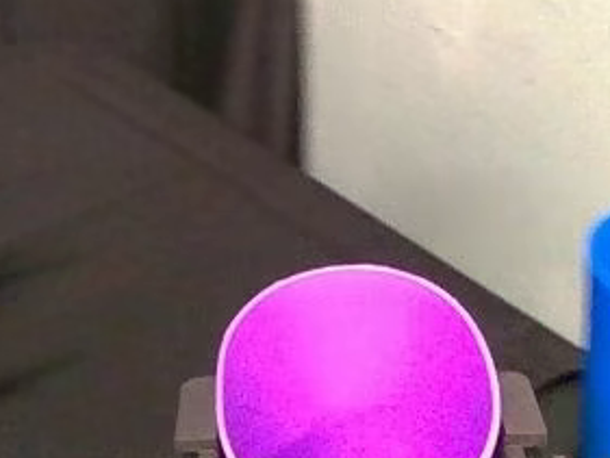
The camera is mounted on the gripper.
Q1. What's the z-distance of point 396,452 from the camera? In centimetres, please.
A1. The depth is 19 cm.

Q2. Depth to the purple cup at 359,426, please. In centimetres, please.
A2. 19 cm or so.

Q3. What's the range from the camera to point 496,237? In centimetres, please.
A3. Estimated at 91 cm.

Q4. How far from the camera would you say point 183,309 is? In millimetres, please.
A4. Roughly 511 mm from the viewpoint.

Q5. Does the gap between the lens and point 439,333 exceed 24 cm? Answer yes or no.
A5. No

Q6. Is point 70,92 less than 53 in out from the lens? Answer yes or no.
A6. Yes

